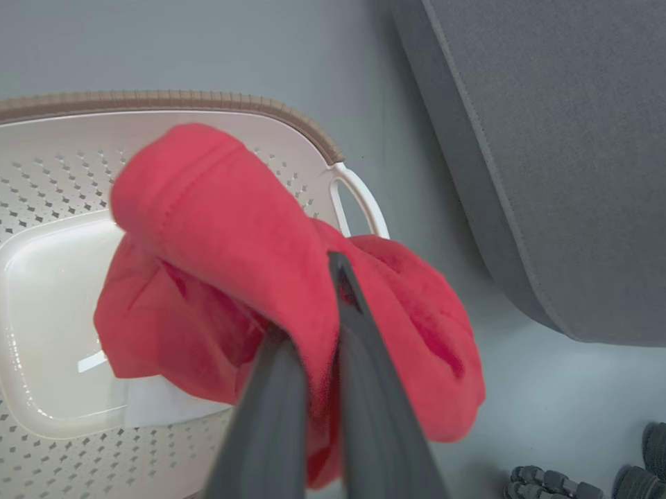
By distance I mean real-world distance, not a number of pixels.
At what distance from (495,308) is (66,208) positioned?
53.1cm

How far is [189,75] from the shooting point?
37.8cm

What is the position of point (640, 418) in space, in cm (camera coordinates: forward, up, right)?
(59.6, -30.9, 55.9)

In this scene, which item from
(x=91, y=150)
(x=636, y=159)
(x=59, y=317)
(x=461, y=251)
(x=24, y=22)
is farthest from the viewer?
(x=461, y=251)

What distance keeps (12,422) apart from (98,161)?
20.9cm

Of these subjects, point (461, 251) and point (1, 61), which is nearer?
point (1, 61)

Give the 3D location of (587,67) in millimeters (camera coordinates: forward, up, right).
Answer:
(272, 154, 215)

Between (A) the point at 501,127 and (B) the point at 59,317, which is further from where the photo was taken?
(A) the point at 501,127

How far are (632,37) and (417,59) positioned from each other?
25.8 centimetres

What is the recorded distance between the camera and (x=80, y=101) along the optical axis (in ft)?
0.62

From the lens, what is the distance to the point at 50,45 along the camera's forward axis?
0.32 metres

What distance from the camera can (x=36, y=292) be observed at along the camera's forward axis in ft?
0.92

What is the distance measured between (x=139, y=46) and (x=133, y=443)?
1.317 ft

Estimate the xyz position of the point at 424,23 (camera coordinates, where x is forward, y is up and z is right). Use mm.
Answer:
(415, 287, 116)

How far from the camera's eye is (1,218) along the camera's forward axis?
247 mm

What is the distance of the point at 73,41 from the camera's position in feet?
1.09

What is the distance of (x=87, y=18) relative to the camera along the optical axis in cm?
34.3

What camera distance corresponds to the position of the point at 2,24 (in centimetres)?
30.9

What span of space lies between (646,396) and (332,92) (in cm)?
78.4

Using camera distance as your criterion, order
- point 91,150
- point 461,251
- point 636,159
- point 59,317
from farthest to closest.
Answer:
point 461,251 → point 59,317 → point 636,159 → point 91,150

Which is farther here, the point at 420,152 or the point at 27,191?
the point at 420,152

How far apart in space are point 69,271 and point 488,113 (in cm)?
44.3

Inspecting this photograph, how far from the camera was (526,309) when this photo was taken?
0.40 meters
